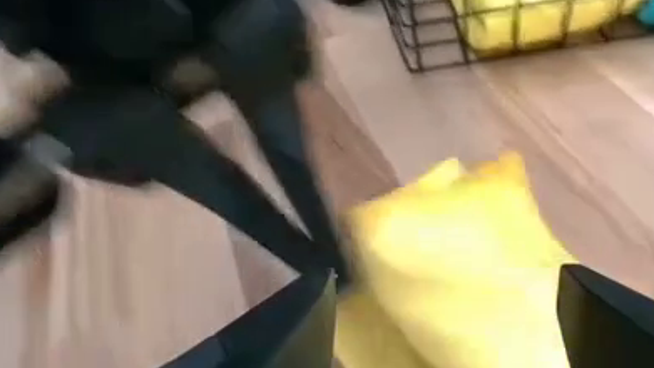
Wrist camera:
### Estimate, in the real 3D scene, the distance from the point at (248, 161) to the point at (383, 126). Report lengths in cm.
I get 7.6 cm.

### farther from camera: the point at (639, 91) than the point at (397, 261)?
yep

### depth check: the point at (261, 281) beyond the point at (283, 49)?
yep

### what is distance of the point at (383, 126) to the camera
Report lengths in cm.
It's 29.7 cm away.

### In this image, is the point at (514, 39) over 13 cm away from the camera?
yep

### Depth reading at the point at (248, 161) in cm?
30.3 cm or so.

